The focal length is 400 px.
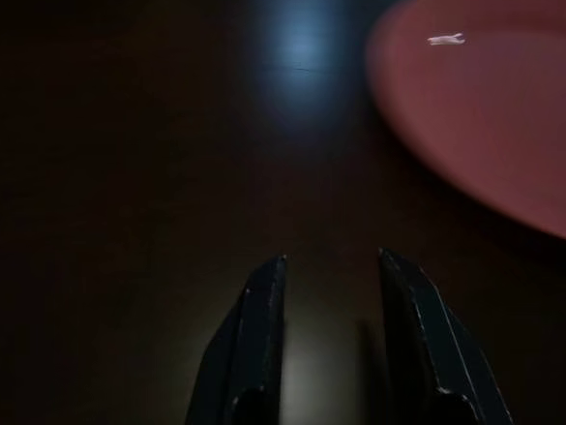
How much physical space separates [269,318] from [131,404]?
0.198 ft

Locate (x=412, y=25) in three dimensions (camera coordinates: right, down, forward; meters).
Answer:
(0.070, -0.100, 0.211)

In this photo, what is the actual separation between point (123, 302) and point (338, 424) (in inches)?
2.97

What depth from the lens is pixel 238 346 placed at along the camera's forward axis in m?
0.073

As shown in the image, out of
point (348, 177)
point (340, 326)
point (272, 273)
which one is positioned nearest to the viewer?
point (272, 273)

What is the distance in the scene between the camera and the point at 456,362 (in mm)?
67

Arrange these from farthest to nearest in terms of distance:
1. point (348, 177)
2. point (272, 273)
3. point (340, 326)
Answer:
1. point (348, 177)
2. point (340, 326)
3. point (272, 273)

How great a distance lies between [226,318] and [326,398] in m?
0.048

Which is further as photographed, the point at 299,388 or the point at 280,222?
the point at 280,222

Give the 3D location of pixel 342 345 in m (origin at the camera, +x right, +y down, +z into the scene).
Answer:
(0.018, 0.040, 0.120)

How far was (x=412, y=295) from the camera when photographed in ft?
0.263

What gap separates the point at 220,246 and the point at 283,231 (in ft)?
0.078

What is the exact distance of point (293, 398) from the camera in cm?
11.0

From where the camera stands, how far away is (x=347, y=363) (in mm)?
117

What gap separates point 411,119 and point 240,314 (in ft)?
0.414

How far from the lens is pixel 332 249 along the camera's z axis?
0.468 ft

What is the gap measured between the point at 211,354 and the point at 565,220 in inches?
4.85

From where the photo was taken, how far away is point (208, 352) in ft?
0.246

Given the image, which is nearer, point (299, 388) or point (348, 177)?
point (299, 388)

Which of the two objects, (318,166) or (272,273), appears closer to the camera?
(272,273)

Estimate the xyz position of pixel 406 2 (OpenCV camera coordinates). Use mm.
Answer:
(69, -116, 217)

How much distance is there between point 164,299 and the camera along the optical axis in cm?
13.0

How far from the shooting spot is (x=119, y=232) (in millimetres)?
144
